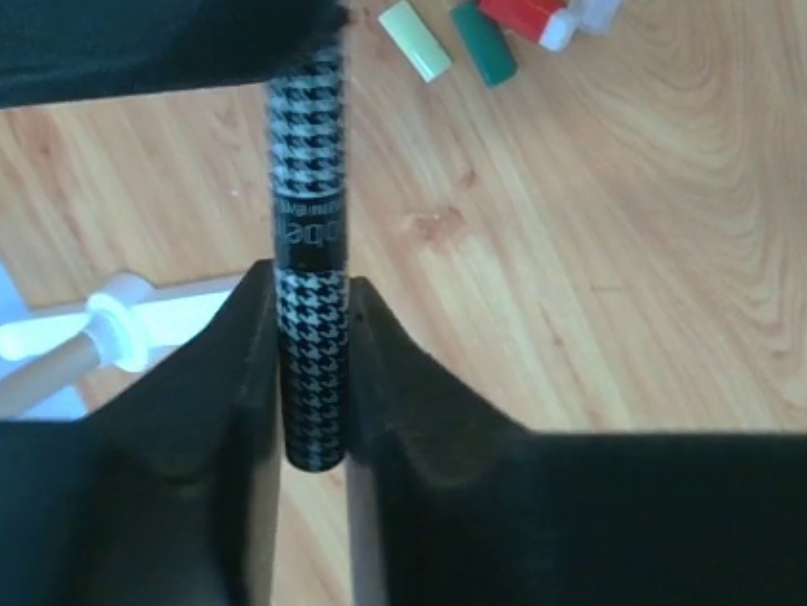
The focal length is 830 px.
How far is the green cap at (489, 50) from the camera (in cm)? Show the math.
True span ≈ 3.0 cm
Edges: (464, 3), (505, 79)
Apparent span = sqrt((505 - 464)^2 + (79 - 3)^2) = 86 px
Distance = focal length * true span / apparent span = 830 * 3.0 / 86 = 29.0 cm
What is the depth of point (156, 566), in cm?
5.3
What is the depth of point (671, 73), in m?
0.258
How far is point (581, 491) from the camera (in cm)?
3.3
